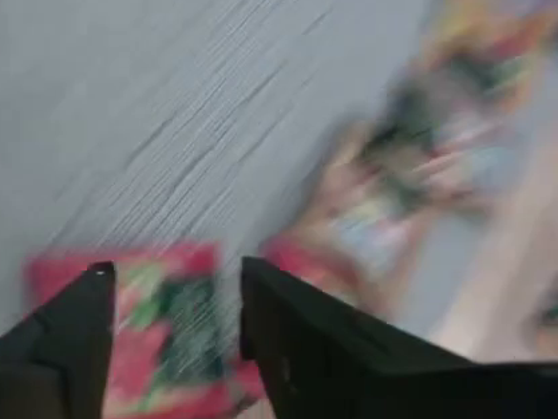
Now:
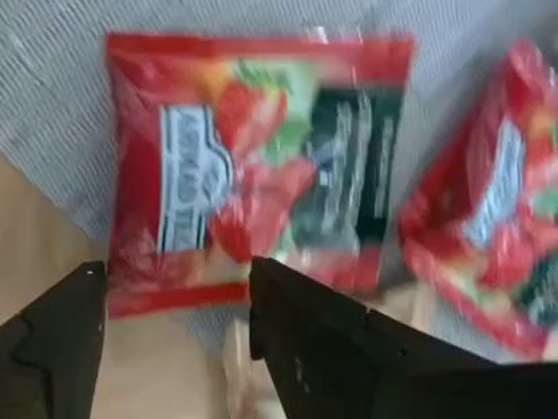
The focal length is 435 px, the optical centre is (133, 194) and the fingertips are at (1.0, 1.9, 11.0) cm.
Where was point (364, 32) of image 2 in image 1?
[183, 240]
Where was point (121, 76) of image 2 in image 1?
[34, 284]
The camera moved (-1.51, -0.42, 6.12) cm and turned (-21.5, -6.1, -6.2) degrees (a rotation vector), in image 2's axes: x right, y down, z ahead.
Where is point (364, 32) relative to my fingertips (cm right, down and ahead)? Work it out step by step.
In image 1: (183, 240)
Lens distortion: small
Without the rotation = (183, 240) rotated by (21.5, 6.1, 6.2) degrees = (237, 81)
Shift in x = 237 − 364 = -127 px
Pixels from centre = 237 − 133 = 104 px
Depth = (focal length × move right − pixels from centre × move ahead) / shift = (435 × (-1.51) − 104 × 6.12) / (-127) = (-656.85 − 636.48) / (-127) = -1293.33 / (-127) = 10.2 cm
Right of the camera = (x − centre x) × depth / focal length = (364 − 133) × 10.2 / 435 = 5.4 cm
Down from the camera = (y − centre y) × depth / focal length = (32 − 194) × 10.2 / 435 = -3.8 cm
From the fingertips = (right, down, depth) − fingertips = (5.4, -3.8, 10.2) − (1.0, 1.9, 11.0) = (4.4, -5.7, -0.8) cm
If I closed now, would that point be between the fingertips? no
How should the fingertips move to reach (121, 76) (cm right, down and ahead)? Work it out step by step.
In image 1: (34, 284)
Lens distortion: small
Without the rotation = (34, 284) rotated by (21.5, 6.1, 6.2) degrees = (82, 110)
Shift in x = 82 − 121 = -39 px
Pixels from centre = 82 − 133 = -51 px
Depth = (focal length × move right − pixels from centre × move ahead) / shift = (435 × (-1.51) − (-51) × 6.12) / (-39) = (-656.85 − (-312.12)) / (-39) = -344.73 / (-39) = 8.8 cm
Right of the camera = (x − centre x) × depth / focal length = (121 − 133) × 8.8 / 435 = -0.2 cm
Down from the camera = (y − centre y) × depth / focal length = (76 − 194) × 8.8 / 435 = -2.4 cm
From the fingertips = (right, down, depth) − fingertips = (-0.2, -2.4, 8.8) − (1.0, 1.9, 11.0) = (-1.2, -4.3, -2.2) cm
If I closed now, would that point be between the fingertips? no
